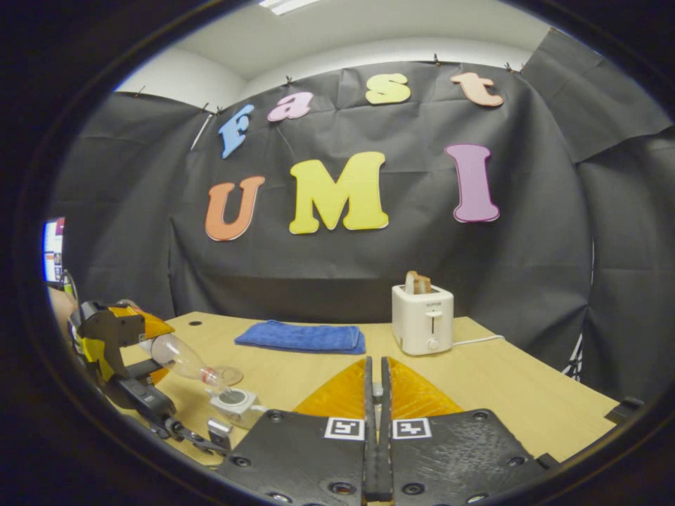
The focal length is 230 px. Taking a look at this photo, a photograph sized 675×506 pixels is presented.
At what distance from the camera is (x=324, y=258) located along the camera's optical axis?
82.1 centimetres

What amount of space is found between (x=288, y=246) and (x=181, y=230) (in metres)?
0.737

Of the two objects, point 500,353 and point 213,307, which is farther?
point 213,307

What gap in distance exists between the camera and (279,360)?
0.510 m

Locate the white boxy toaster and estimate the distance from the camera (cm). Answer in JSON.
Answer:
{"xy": [422, 320], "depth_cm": 47.0}

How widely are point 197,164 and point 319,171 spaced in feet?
2.765

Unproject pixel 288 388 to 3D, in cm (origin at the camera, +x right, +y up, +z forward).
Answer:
(-10.7, -29.2, 37.1)

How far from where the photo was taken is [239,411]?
7.97 inches

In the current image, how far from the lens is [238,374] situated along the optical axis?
416 mm

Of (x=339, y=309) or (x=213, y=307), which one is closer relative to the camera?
(x=339, y=309)

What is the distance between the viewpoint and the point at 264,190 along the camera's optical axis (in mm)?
924

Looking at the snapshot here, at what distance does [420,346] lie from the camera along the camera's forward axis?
0.469 meters

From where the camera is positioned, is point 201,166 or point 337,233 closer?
point 337,233

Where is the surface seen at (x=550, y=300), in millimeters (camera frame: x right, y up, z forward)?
(724, -167, 531)

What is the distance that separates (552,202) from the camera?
0.522m

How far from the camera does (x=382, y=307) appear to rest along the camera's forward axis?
2.524 feet

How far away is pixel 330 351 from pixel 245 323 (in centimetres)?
46.6

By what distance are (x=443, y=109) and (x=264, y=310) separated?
1.177m
